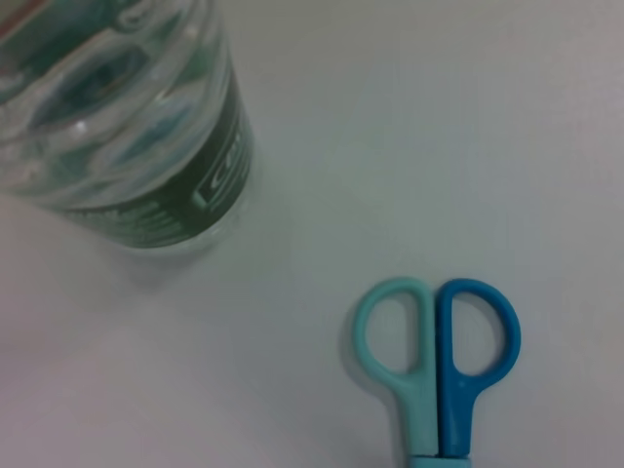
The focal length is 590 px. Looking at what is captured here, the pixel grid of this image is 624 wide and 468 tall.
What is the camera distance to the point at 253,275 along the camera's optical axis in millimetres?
201

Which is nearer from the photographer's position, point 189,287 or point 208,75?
point 208,75

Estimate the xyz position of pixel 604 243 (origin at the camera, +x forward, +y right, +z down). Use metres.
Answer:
(0.202, 0.100, 0.002)

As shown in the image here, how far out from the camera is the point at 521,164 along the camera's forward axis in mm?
206

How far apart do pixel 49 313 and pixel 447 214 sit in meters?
0.138

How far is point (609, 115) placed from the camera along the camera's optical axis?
0.685ft

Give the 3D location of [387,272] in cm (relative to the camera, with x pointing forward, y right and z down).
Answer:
(20.1, 2.8, 1.2)

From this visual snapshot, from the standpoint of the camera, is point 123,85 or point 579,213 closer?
point 123,85

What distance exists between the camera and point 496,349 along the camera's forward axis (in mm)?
196

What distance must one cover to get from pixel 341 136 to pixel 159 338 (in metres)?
0.093

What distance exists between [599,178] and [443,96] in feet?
0.197

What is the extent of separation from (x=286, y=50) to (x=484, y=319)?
0.381ft

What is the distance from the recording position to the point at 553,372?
195 mm

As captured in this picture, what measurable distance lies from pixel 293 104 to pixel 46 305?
10.9 centimetres

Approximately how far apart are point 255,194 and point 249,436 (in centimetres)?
8.0

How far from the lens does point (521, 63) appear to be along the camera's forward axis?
21.2cm

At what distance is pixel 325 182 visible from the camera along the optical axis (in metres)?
0.206

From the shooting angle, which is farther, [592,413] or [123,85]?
[592,413]

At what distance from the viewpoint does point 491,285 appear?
200 mm

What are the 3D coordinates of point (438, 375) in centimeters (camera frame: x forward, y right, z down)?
(19.2, 4.3, 4.5)

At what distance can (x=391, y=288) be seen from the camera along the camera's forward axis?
0.197 m
